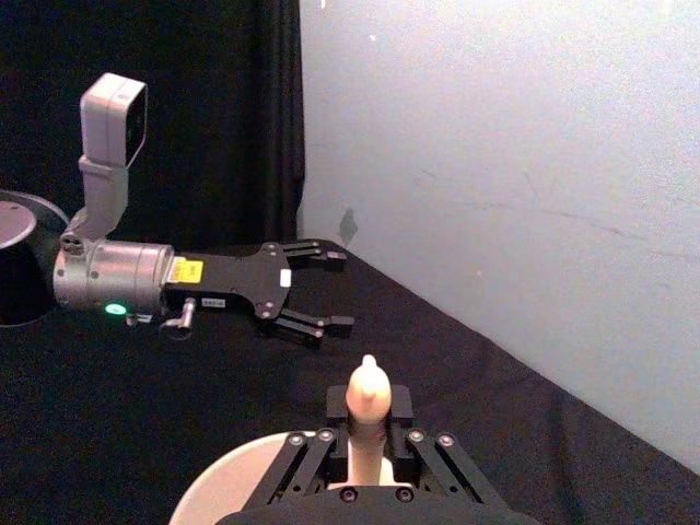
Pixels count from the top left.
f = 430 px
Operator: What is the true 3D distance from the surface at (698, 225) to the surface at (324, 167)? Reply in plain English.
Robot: The segment joining the surface at (698, 225) and the surface at (324, 167) has a length of 65.6 centimetres.
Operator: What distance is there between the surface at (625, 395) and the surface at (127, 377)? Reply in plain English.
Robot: Measured in 3D, the distance from the surface at (625, 395) to the surface at (127, 377) is 48.5 centimetres.
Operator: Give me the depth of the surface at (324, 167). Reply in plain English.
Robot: The range from the camera to the surface at (324, 167) is 88.2 centimetres.
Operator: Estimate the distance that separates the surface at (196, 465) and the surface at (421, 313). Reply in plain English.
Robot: The Euclidean distance from the surface at (196, 465) to the surface at (421, 313) measures 35.9 centimetres.
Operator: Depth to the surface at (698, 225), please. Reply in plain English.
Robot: The distance between the lens and the surface at (698, 225) is 33.7 centimetres.
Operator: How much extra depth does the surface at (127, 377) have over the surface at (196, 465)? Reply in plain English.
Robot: Relative to the surface at (196, 465), the surface at (127, 377) is further back by 9.5 centimetres.
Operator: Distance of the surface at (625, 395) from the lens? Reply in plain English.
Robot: The surface at (625, 395) appears at a camera distance of 40.7 centimetres.
